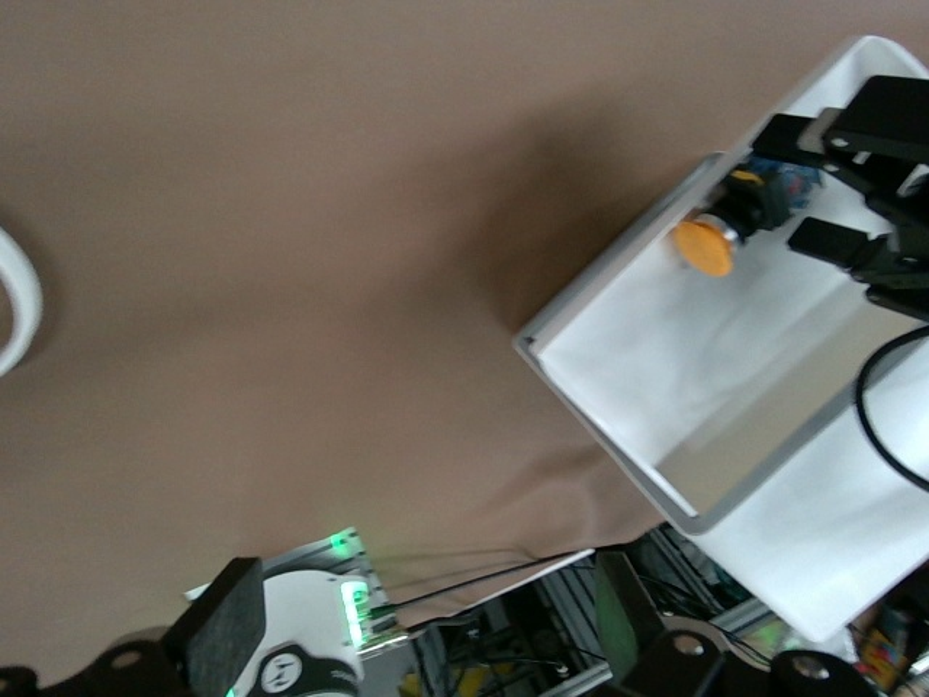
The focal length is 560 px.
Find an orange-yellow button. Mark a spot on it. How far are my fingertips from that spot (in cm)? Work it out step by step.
Where the fingertips would meet: pixel (433, 567), depth ≈ 16.4 cm
Orange-yellow button: pixel (701, 243), depth ≈ 39.0 cm
Ahead = object depth - fingertip depth = 39.0 - 16.4 = 22.6 cm
Right of the fingertips ≈ 17.2 cm
Down from the fingertips ≈ -14.0 cm
Total distance = sqrt(ahead^2 + right^2 + down^2) = sqrt(22.6^2 + 17.2^2 + (-14.0)^2) = 31.7 cm
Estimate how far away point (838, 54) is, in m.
0.370
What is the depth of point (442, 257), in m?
0.519
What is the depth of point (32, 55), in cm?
34.7
